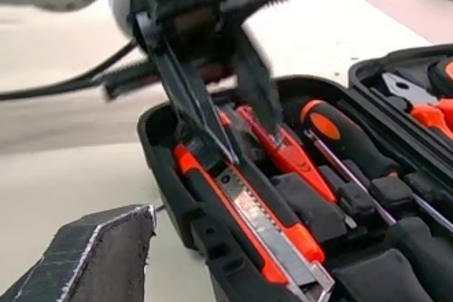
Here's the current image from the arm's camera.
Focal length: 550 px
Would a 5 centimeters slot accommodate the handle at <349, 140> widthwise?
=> yes
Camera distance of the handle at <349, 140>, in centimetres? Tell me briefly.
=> Looks like 32.2 centimeters.
